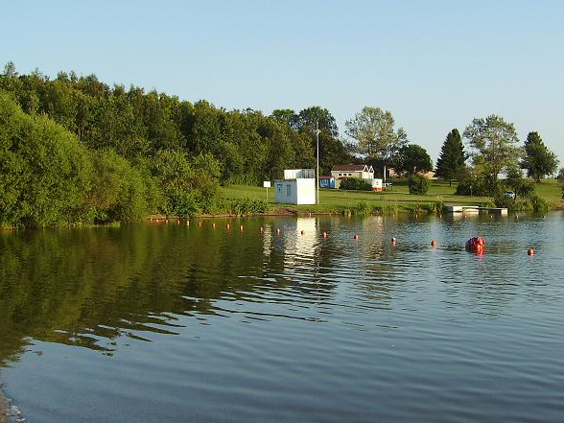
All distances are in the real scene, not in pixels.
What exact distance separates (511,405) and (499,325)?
749 cm

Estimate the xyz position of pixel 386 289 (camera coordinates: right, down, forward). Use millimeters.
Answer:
(4370, 3258, 26468)

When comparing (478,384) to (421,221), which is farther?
(421,221)

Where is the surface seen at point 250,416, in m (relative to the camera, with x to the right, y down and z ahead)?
(-0.55, 3.66, 11.40)

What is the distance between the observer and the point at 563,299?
78.3 feet

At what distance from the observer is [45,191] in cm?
5377

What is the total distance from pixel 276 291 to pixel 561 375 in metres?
13.5

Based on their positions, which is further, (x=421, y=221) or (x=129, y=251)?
(x=421, y=221)

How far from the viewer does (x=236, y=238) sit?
51.3 metres

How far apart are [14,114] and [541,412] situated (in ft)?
169

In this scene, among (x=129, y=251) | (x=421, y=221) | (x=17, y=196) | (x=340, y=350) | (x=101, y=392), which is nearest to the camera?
(x=101, y=392)

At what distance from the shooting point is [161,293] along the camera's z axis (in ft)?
80.7

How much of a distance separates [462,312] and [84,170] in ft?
143

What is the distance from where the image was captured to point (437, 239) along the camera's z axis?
5172 cm

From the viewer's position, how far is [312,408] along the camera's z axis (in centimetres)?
1190

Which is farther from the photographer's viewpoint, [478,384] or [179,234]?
[179,234]

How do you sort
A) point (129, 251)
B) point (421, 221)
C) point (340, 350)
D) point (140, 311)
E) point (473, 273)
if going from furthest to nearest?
point (421, 221), point (129, 251), point (473, 273), point (140, 311), point (340, 350)

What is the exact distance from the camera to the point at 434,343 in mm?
16914

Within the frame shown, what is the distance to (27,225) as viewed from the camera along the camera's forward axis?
57.6 meters

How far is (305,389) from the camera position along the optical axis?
1303cm

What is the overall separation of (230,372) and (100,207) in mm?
50292

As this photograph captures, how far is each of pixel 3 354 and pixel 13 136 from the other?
41909mm

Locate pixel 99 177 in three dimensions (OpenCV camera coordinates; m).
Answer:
(-17.45, -3.22, 61.06)
